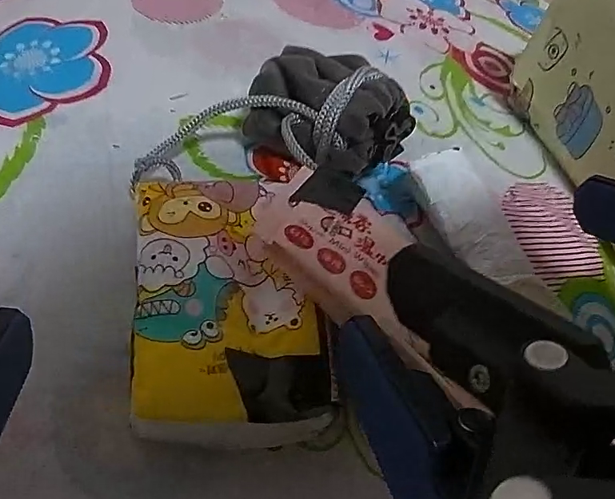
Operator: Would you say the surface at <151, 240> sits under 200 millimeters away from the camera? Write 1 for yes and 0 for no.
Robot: 1
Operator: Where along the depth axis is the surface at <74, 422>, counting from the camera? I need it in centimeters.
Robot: 11.5 centimeters
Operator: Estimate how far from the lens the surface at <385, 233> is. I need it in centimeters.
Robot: 14.5 centimeters
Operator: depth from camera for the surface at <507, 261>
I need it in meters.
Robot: 0.158 meters
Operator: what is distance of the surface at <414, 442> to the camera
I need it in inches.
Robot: 3.1 inches
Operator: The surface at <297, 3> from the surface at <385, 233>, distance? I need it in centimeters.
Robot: 19.0 centimeters
